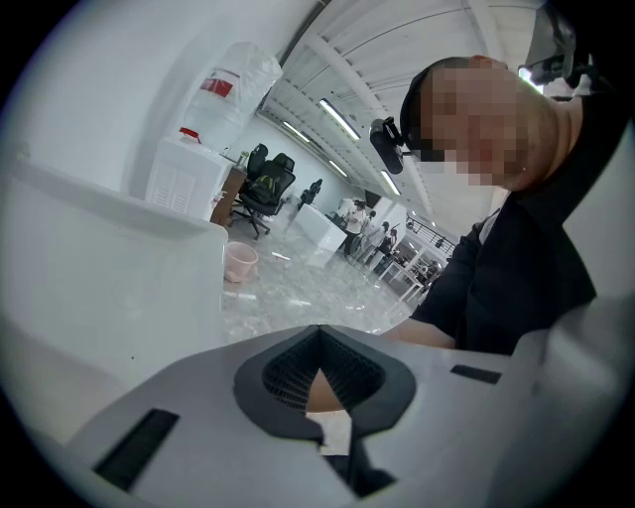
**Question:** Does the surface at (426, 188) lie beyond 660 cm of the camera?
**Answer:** no

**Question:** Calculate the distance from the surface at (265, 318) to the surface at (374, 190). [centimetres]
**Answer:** 580.1 cm

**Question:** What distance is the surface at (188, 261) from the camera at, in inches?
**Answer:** 6.1 in

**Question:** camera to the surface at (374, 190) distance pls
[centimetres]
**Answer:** 528.4 cm

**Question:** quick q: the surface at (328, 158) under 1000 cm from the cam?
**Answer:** yes

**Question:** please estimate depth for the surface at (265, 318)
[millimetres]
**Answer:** 1022 mm

